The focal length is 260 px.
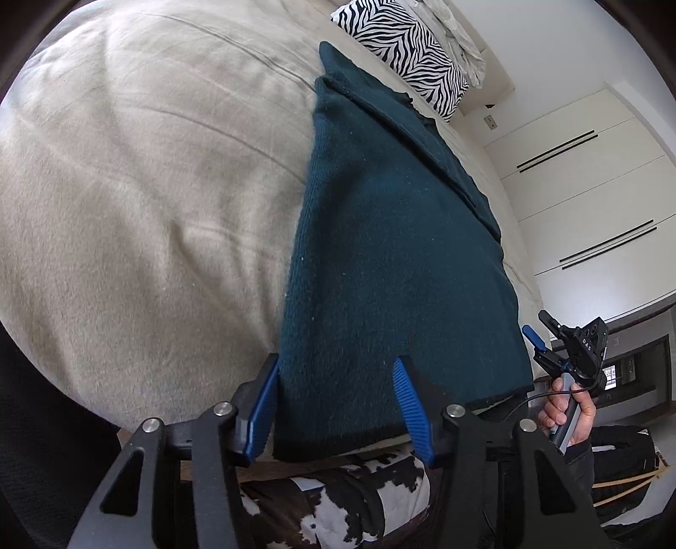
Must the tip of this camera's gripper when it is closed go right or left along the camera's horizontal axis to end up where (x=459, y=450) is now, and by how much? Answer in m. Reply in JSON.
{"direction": "right", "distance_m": 0.033}

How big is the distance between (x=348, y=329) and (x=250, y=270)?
6.1 centimetres

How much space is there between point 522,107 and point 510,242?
7.229 feet

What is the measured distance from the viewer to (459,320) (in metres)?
0.23

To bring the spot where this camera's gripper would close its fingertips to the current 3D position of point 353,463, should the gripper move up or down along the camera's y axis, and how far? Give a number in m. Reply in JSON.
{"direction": "down", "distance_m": 0.143}

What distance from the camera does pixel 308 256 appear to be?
135 millimetres

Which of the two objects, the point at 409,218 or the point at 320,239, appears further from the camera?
the point at 409,218

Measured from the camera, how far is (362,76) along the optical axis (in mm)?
307

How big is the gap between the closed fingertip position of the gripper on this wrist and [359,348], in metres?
0.02

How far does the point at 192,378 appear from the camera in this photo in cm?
8.1

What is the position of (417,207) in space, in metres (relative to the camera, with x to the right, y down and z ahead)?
(0.082, -0.085, 0.250)

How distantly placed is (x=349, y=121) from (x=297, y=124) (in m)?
0.08

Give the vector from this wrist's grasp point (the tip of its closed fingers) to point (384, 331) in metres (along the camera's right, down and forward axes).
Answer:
(0.029, -0.009, 0.028)

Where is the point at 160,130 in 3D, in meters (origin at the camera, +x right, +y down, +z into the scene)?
(-0.094, -0.085, 0.093)

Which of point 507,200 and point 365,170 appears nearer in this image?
point 365,170

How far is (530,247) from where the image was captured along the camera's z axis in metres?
1.67

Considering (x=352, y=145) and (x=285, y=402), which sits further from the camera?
(x=352, y=145)

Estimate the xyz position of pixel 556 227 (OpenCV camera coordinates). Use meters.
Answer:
(1.742, -0.499, 1.470)

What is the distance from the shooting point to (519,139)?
178.5 centimetres

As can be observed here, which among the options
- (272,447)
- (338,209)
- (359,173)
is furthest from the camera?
(359,173)

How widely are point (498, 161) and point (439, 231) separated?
8.516 ft

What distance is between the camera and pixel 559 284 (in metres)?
1.41

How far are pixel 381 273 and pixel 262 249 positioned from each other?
0.282ft

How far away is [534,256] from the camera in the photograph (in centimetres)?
162.7

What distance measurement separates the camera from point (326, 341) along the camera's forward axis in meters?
0.13

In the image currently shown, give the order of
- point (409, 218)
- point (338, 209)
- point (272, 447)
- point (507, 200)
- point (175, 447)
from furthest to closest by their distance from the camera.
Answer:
point (507, 200) → point (409, 218) → point (338, 209) → point (272, 447) → point (175, 447)

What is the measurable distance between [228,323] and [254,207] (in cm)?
6.2
